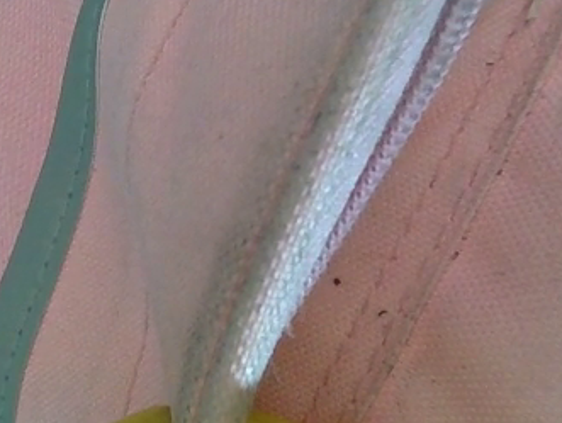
### what depth is pixel (462,304) at
(Unit: centimeters) Roughly is fine. Don't use digits.
ten centimetres

### Estimate depth: pixel (506,179). (Unit: centimeters) Roughly is fine. Don't use digits.
ten centimetres

### From the camera, how far is pixel (370,279)? (Unit: centimeters) Roughly is fine. Don't use digits.
ten centimetres

### I'd like the distance from the camera to pixel (379,248). (Unit: centimeters) Roughly is fine. Don't use digits.
ten centimetres

### What's the camera's distance to pixel (483,87)? (Unit: centimeters) Roughly is fine. Don't use digits.
ten centimetres

### Estimate the camera's range to pixel (498,357). (Unit: centimeters) Roughly is fine. Don't use digits.
nine centimetres

